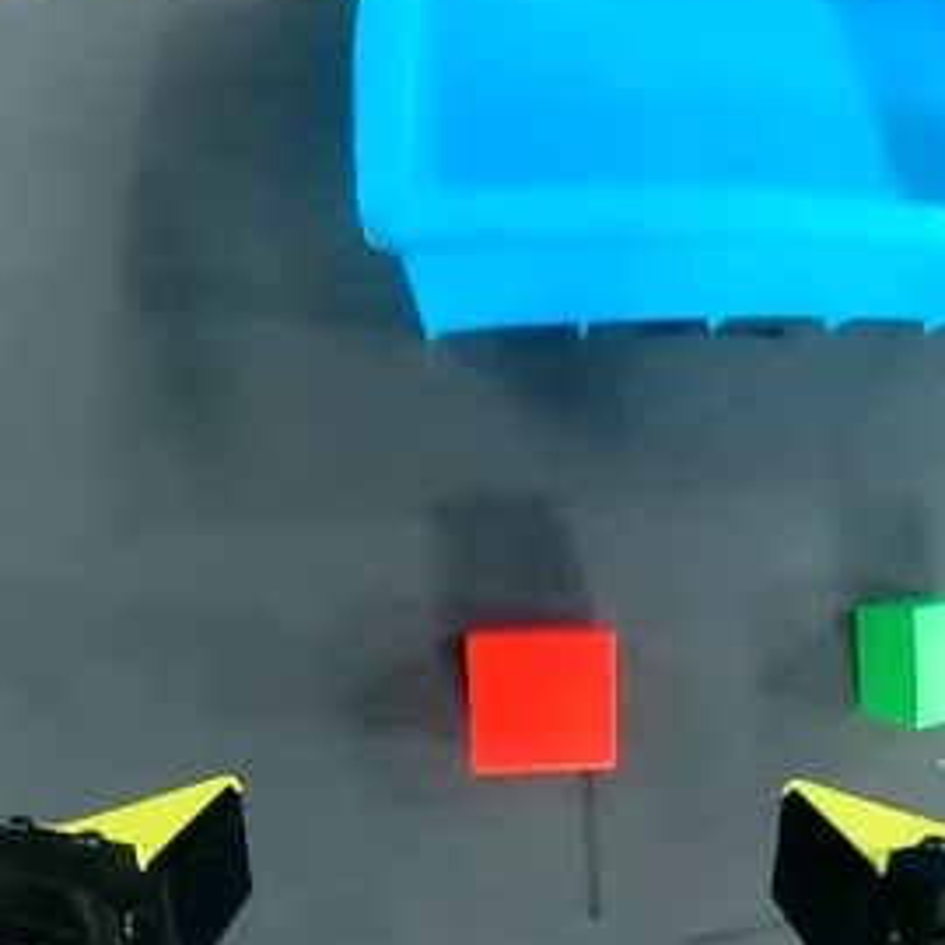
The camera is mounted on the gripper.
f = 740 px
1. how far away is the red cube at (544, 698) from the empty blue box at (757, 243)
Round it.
4 inches or so.
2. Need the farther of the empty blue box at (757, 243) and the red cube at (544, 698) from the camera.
The red cube, I'd say.
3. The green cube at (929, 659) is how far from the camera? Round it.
Somewhere near 6 inches.
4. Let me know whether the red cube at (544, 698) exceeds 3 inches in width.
no
